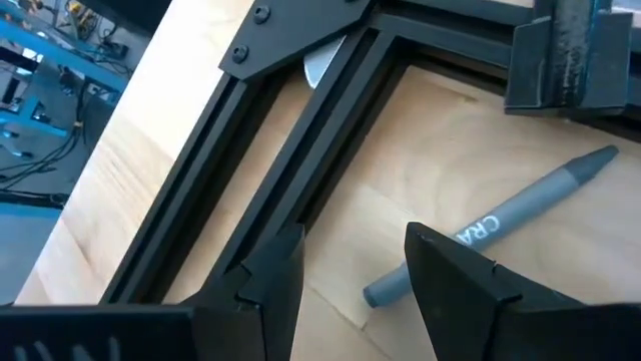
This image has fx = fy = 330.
the move, not forward, that aims the claw at the grey crayon at pixel column 493, row 228? In centimeters, please.
right: 4.4 cm, then up: 0.7 cm
the depth at the grey crayon at pixel column 493, row 228? In centimeters, please.
10.3 cm
